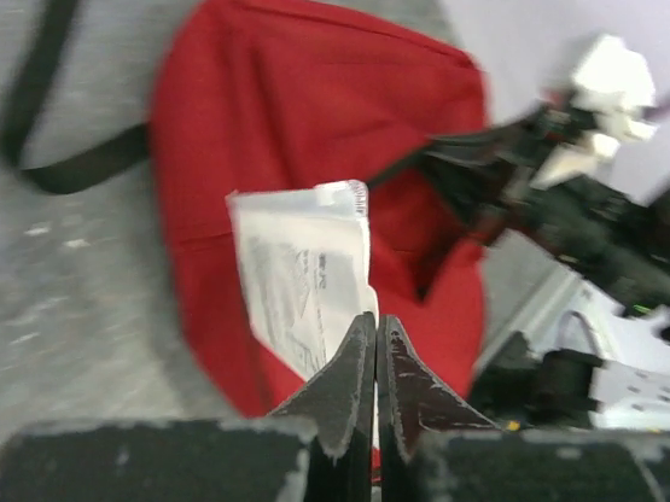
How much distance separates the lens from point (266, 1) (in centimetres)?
42.6

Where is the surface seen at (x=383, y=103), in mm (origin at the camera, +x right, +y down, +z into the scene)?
(43, -128, 450)

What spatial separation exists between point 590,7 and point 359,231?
663 mm

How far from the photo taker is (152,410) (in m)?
0.42

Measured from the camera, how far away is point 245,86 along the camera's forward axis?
397 mm

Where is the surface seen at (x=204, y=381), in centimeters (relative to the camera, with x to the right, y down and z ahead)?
(-10.7, 10.9, 44.3)

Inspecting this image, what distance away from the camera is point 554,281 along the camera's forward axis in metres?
0.79

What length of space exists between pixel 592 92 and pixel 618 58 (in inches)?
1.10

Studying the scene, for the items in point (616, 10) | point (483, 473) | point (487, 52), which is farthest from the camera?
point (487, 52)

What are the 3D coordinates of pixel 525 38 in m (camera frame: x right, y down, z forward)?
(0.269, -0.301, 0.714)

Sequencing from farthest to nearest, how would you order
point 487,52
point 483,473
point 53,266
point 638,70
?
point 487,52 → point 53,266 → point 638,70 → point 483,473

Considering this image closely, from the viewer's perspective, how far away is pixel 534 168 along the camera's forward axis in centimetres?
29.8

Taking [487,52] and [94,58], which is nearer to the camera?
[94,58]

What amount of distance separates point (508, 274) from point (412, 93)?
0.35 m

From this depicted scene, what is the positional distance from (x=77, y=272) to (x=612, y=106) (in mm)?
373

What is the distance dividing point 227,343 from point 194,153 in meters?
0.14

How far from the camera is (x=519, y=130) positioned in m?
0.31

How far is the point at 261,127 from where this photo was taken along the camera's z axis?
394 mm

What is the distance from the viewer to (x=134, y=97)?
1.482 feet

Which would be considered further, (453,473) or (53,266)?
(53,266)

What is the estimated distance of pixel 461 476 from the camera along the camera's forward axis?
0.03m

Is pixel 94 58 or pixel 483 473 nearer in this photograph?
pixel 483 473

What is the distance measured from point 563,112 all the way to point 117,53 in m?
0.36
